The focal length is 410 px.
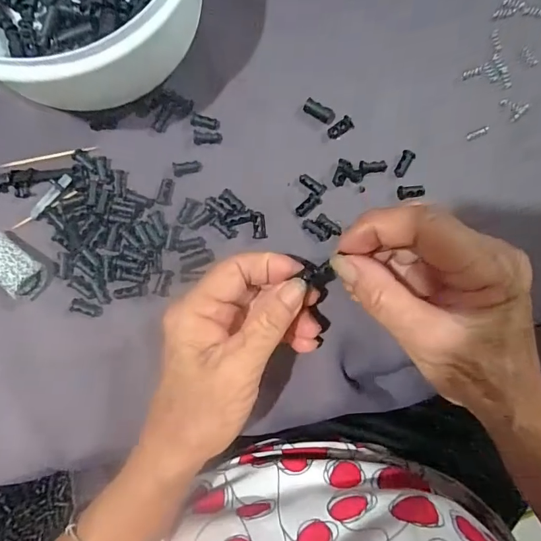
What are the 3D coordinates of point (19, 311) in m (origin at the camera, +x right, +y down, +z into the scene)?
(-0.157, 0.026, 0.259)

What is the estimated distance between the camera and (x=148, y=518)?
0.214m

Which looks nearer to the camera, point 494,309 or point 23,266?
point 494,309

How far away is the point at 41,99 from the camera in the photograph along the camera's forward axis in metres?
0.247

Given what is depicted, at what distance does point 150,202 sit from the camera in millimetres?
263

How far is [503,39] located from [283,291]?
0.225 meters

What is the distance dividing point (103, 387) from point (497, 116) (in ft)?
1.016

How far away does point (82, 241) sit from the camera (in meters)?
0.258

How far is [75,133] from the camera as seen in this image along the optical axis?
0.853 ft

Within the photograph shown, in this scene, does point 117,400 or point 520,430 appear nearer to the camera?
point 520,430

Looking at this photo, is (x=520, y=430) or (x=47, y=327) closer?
(x=520, y=430)

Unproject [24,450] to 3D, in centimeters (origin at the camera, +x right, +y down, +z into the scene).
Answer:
(-15.4, 11.3, 25.9)

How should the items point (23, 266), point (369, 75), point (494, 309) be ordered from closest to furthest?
1. point (494, 309)
2. point (23, 266)
3. point (369, 75)

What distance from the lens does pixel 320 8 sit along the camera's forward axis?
271mm

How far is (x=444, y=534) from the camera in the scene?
23.1cm

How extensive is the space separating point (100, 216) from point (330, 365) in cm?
17.1

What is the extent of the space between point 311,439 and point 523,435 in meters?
0.163

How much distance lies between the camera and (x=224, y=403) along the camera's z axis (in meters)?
0.200

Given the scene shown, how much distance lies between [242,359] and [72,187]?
0.156m

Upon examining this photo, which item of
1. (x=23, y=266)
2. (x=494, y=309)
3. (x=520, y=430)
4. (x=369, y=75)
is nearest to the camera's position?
(x=494, y=309)

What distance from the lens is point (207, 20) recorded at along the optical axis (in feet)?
0.855

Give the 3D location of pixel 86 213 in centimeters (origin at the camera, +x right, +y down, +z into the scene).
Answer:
(-11.5, -3.6, 25.9)

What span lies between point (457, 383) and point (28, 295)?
24.8 cm
